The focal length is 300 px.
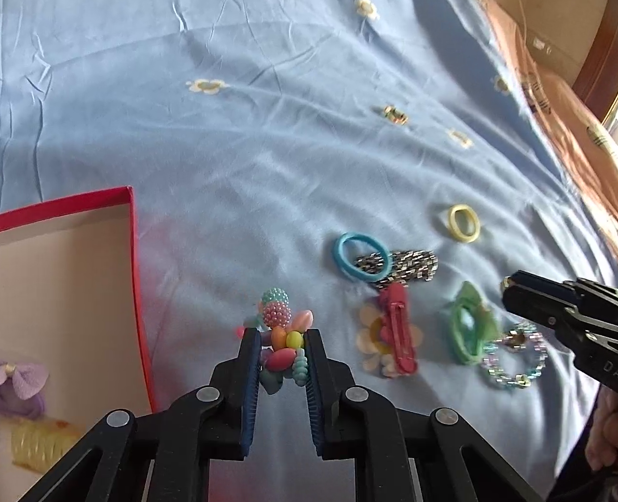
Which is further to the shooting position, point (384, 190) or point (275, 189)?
point (384, 190)

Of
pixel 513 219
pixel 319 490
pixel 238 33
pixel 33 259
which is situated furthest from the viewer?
pixel 238 33

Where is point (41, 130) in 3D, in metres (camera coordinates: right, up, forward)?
(-0.276, 0.134, 0.199)

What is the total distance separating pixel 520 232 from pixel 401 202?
158mm

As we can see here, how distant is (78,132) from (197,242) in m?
0.181

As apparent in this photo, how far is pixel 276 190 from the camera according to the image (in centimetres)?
21.8

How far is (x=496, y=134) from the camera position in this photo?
452 millimetres

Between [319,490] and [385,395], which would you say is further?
[385,395]

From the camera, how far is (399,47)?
1.383 ft

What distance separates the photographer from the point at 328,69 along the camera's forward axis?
1.192ft

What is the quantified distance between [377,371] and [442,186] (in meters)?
0.181

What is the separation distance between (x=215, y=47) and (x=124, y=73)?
0.387 feet

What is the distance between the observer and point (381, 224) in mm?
224

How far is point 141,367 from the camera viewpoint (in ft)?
0.417

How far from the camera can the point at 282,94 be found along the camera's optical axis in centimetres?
29.6

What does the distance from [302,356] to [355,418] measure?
3.7 cm

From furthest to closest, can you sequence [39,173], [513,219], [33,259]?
[513,219], [39,173], [33,259]

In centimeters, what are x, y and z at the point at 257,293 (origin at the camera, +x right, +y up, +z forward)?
(-3.0, -2.5, 17.0)

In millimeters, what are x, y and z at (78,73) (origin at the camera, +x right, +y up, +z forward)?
(-267, 220, 228)

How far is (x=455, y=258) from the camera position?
221 millimetres

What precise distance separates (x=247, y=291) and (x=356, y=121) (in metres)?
0.219

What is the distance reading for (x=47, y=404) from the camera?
0.313 feet

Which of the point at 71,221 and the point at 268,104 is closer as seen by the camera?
the point at 71,221
